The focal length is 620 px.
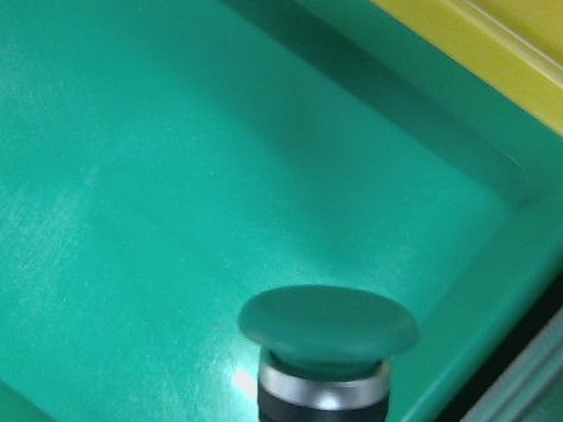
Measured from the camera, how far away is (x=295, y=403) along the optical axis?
0.403 feet

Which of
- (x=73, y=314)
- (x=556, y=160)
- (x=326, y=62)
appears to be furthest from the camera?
(x=73, y=314)

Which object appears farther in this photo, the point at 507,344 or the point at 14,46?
the point at 14,46

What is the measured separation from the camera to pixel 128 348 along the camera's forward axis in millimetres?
270

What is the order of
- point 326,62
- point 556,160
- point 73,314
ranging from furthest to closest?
point 73,314, point 326,62, point 556,160

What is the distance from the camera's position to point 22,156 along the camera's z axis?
26.5cm

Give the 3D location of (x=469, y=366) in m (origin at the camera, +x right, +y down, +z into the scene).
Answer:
(0.070, 0.058, 0.232)

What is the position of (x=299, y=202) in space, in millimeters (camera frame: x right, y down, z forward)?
(7, -3, 256)

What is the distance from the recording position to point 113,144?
0.26 meters

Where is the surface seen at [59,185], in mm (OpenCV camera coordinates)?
(-95, -11, 265)

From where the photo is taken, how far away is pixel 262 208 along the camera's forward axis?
258 millimetres

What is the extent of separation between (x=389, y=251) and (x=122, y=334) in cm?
12.1

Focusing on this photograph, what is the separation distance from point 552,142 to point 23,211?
0.21 m

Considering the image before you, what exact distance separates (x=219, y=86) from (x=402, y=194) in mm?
86

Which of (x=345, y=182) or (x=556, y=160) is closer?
(x=556, y=160)

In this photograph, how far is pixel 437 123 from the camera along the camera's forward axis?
24.7 centimetres

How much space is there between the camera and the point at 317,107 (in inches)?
9.90

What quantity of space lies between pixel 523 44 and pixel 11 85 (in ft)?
0.67

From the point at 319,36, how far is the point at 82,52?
0.10 metres

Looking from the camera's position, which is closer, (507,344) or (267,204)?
(507,344)

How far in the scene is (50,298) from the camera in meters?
0.27

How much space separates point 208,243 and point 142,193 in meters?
0.04

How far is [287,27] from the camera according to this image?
25.0 centimetres
